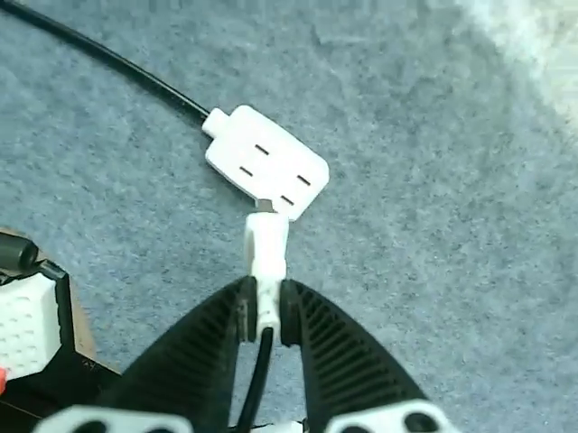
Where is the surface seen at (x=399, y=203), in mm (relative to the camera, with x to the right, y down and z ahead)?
(49, -7, 196)

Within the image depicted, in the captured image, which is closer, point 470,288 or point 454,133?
point 454,133

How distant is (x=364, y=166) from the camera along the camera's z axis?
0.189 meters

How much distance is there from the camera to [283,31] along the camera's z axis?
0.541 ft

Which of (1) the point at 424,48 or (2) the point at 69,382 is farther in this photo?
(2) the point at 69,382

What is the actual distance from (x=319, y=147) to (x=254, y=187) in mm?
36

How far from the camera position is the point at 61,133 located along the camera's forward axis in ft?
0.604

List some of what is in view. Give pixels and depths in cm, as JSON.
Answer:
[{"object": "white outlet block", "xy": [268, 172], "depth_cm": 17.1}, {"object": "white two-prong plug", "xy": [266, 248], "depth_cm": 13.5}]

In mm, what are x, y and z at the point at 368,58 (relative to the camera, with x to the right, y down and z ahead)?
(29, -66, 169)

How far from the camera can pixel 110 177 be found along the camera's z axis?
0.630ft

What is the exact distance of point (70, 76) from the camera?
0.173m

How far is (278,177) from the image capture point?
0.561ft

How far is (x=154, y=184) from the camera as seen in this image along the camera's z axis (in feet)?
0.633

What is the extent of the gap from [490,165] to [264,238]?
115 mm

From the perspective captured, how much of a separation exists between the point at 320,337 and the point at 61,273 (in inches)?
6.73

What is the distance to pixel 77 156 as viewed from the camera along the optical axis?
0.189 metres

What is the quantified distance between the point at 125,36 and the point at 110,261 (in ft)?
0.353
